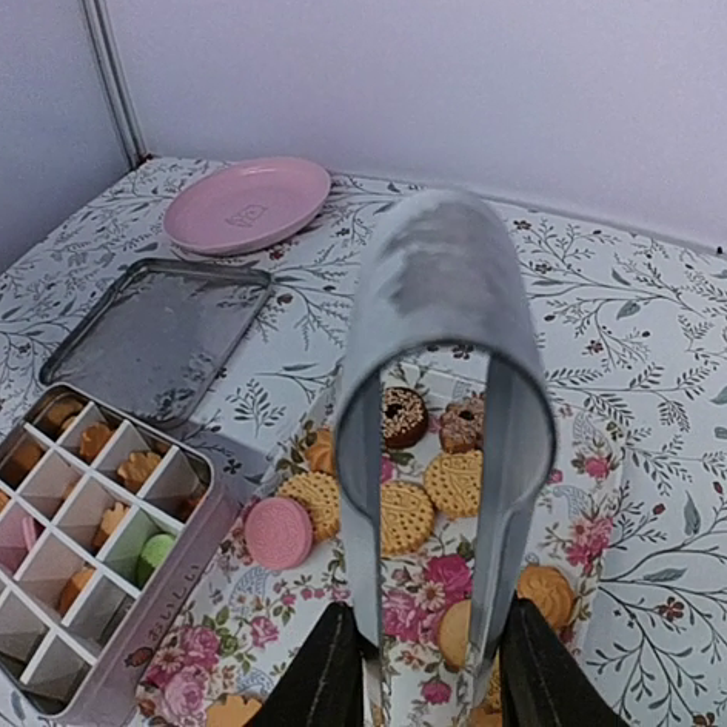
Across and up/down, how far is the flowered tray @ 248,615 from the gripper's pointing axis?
left by 4.0 inches, down by 6.4 inches

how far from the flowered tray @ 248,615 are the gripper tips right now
8.8 inches

